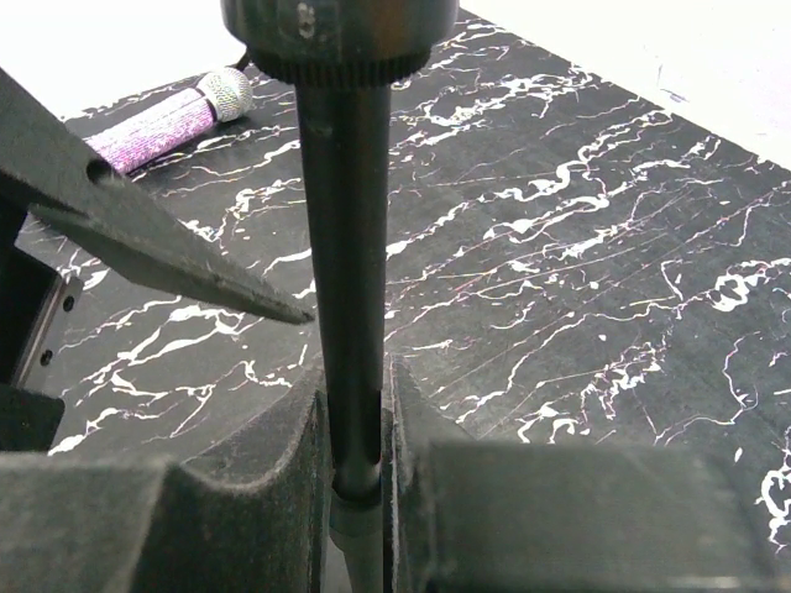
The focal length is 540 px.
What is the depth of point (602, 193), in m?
0.465
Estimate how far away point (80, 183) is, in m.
0.139
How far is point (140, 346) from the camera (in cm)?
36.6
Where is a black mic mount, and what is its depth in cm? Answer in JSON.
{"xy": [349, 470], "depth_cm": 12.1}
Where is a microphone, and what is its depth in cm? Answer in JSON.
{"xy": [184, 116], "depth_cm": 51.0}
